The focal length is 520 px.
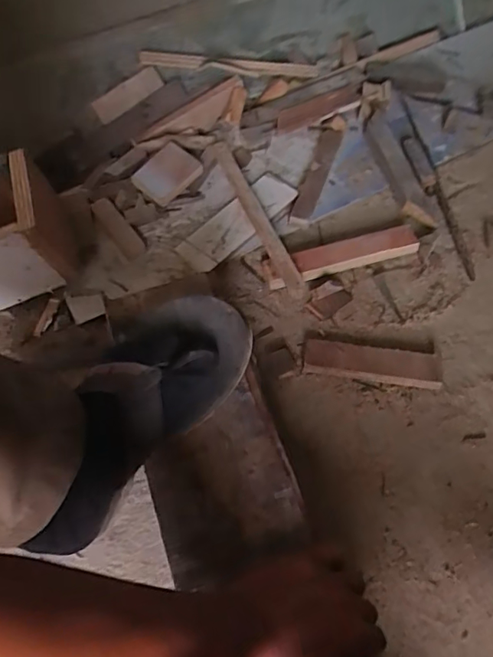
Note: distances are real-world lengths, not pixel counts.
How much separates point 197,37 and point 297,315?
1.498 ft

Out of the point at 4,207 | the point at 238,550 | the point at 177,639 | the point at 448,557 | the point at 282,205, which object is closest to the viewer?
the point at 177,639

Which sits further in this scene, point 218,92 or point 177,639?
point 218,92

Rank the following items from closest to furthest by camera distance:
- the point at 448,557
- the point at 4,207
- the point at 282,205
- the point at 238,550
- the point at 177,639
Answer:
1. the point at 177,639
2. the point at 238,550
3. the point at 448,557
4. the point at 4,207
5. the point at 282,205

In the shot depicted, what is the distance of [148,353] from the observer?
16.83 inches

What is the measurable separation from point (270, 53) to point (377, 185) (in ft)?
0.891

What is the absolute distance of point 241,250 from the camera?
661 millimetres

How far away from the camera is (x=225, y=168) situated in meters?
0.715

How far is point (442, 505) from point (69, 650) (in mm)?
392

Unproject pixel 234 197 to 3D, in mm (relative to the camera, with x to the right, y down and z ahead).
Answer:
(-16, -174, 697)

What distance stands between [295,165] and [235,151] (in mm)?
89

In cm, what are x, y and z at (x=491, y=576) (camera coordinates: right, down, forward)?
(22.2, 22.5, 47.5)

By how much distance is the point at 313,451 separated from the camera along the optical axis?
1.767 feet

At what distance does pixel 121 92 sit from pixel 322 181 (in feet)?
0.990

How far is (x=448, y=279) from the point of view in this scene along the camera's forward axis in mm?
639

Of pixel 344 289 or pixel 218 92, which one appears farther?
pixel 218 92

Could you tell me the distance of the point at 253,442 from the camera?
0.450 meters

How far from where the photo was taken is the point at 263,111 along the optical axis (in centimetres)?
76.7

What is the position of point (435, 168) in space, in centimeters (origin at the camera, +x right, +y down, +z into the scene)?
(26.4, -22.3, 72.9)

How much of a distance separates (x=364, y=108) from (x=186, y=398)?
579 mm

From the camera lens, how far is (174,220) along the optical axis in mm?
688

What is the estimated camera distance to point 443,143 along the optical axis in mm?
750

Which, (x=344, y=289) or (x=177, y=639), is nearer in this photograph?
(x=177, y=639)
